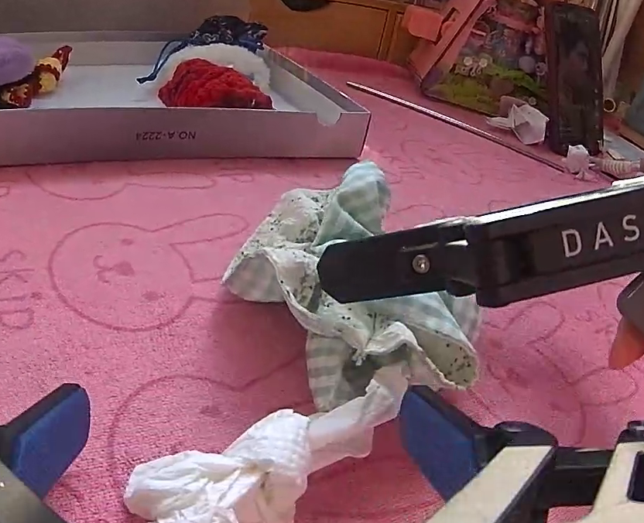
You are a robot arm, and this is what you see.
### From this vantage point, how far off is the spot at (x=377, y=22)? Use a full sentence.
The distance between the lens and the spot at (x=377, y=22) is 67.1 cm.

### How much more remote from the camera is the spot at (x=28, y=99) than the spot at (x=132, y=237)? Use a full sentence.
Measured from the camera, the spot at (x=28, y=99) sits behind the spot at (x=132, y=237) by 11.2 cm.

### i need the depth for the spot at (x=138, y=500)
Use a full sentence.
The spot at (x=138, y=500) lies at roughly 13.4 cm from the camera.

### Distance of the spot at (x=619, y=114) from the lens? Use a full sentence.
The distance between the lens and the spot at (x=619, y=114) is 79.9 cm.

### Which one is less deep in the scene, the spot at (x=166, y=416) or the spot at (x=260, y=120)? Use a full sentence.
In the depth comparison of the spot at (x=166, y=416) and the spot at (x=260, y=120), the closer one is the spot at (x=166, y=416).

